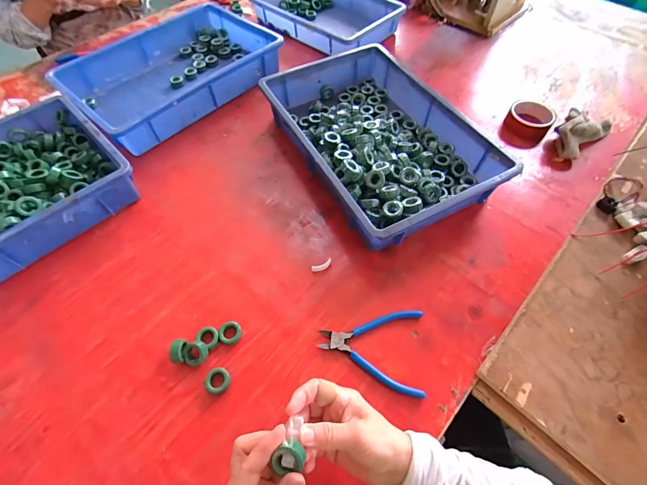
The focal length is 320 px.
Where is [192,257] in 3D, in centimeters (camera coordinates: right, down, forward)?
(-21.4, 2.5, 52.0)

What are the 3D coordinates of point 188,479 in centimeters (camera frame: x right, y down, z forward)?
(-15.4, 27.2, 36.5)

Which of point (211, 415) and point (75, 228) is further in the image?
point (75, 228)

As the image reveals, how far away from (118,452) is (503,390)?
0.474 meters

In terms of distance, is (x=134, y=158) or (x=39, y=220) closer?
(x=39, y=220)

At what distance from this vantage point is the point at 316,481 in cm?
36.3

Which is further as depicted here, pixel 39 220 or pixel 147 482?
pixel 39 220

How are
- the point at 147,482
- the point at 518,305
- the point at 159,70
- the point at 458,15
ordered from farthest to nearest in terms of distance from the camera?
the point at 458,15 > the point at 159,70 > the point at 518,305 > the point at 147,482

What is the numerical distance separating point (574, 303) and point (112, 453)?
63.7 cm

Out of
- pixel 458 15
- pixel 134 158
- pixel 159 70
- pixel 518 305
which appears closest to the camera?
pixel 518 305

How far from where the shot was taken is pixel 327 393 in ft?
1.088

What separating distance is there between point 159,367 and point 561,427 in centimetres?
51.0

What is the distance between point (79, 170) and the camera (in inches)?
22.47

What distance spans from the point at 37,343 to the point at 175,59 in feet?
2.324

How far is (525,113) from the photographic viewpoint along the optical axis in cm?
68.6

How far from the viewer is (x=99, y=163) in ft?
1.894

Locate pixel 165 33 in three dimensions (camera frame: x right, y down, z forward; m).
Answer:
(-0.390, -0.517, 0.790)

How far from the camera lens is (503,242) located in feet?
1.733

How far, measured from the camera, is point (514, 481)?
1.049ft

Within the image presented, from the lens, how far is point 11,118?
2.016 ft

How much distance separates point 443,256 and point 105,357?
0.516 meters

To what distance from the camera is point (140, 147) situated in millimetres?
624

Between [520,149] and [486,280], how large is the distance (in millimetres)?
318
